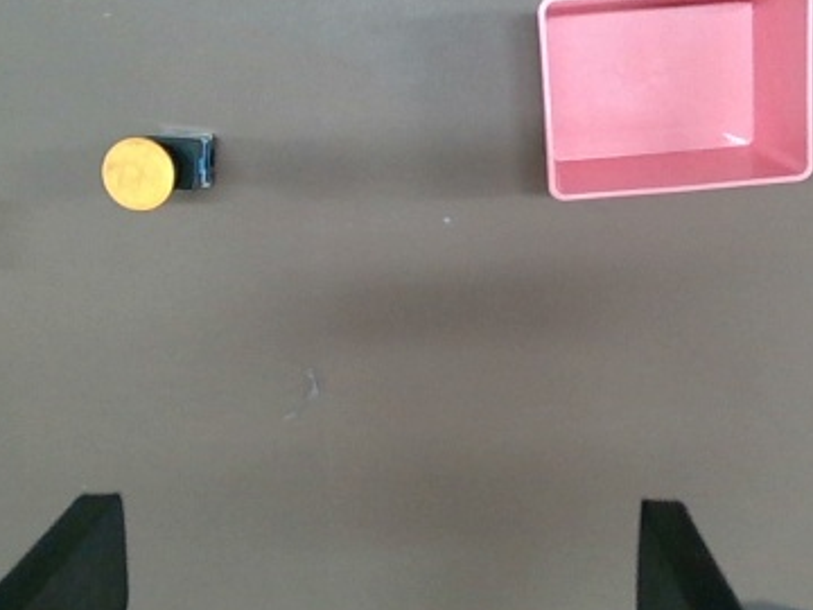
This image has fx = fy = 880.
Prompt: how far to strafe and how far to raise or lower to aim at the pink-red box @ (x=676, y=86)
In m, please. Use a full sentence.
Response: Pointing the fingers straight at the pink-red box calls for a shift of 0.153 m to the right and 0.088 m up.

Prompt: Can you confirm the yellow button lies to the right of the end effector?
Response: No.

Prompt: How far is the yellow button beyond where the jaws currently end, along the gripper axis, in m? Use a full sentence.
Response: The approach-axis offset between the TCP and the yellow button is 0.304 m.

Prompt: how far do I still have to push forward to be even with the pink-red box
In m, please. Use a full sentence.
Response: The approach-axis offset between the TCP and the pink-red box is 0.379 m.

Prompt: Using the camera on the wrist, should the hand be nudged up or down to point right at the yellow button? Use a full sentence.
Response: From the wrist cam's viewpoint, getting the tool on the yellow button means going up.

